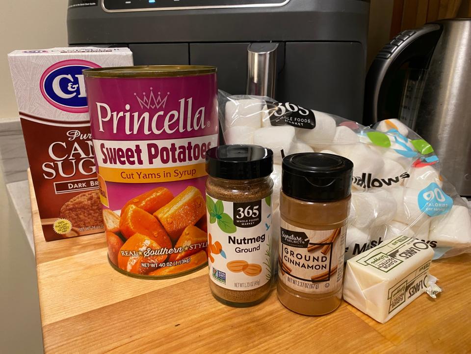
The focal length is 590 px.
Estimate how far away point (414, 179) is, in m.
0.478
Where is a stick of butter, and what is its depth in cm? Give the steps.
Position in the image: (387, 277)
Opposite edges: (349, 302), (431, 247)
Span in pixels = sqrt((431 - 349)^2 + (302 - 247)^2) = 99 px
Physical span ≈ 6.9 cm
Distance from the camera = focal length * physical span / span in pixels = 590 * 6.9 / 99 = 41.1 cm
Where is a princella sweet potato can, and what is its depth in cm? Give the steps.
Position in the image: (154, 163)
Opposite edges: (149, 67), (157, 277)
Span in pixels = sqrt((157 - 149)^2 + (277 - 67)^2) = 210 px
Physical span ≈ 15.5 cm
Distance from the camera = focal length * physical span / span in pixels = 590 * 15.5 / 210 = 43.5 cm
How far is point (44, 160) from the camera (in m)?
0.485
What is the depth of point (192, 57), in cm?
54.6
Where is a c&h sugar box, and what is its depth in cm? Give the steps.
Position in the image: (61, 134)
Opposite edges: (55, 48), (67, 236)
Span in pixels = sqrt((67 - 55)^2 + (236 - 48)^2) = 188 px
Physical span ≈ 15.4 cm
Distance from the camera = focal length * physical span / span in pixels = 590 * 15.4 / 188 = 48.3 cm
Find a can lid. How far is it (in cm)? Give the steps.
Position in the image: (149, 71)
Opposite edges: (82, 72), (216, 69)
Span in pixels = sqrt((216 - 82)^2 + (72 - 69)^2) = 134 px
Physical span ≈ 9.5 cm
Distance from the camera = focal length * physical span / span in pixels = 590 * 9.5 / 134 = 41.8 cm
